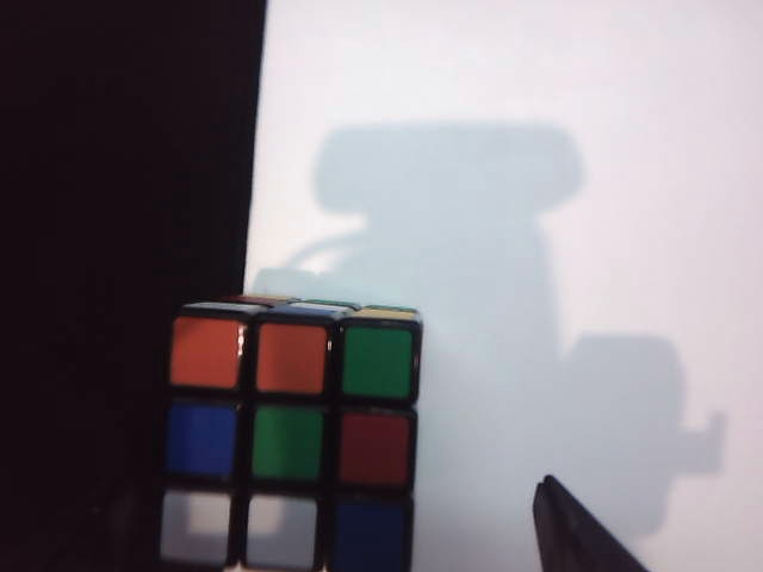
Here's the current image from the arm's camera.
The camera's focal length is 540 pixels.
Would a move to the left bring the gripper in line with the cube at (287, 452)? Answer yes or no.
yes
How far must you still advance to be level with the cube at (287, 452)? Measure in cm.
1.9 centimetres
